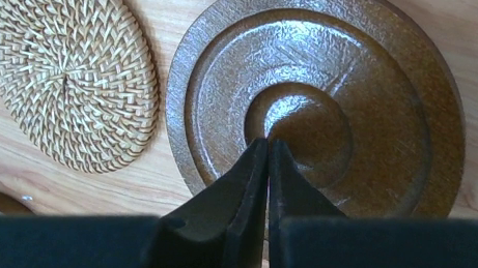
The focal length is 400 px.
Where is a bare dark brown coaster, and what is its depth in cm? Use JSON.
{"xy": [313, 63], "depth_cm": 12.9}
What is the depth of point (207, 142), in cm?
15.4
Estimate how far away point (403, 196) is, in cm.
12.9
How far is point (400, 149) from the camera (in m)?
0.126
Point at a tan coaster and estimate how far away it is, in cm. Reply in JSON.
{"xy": [74, 68], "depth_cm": 18.0}
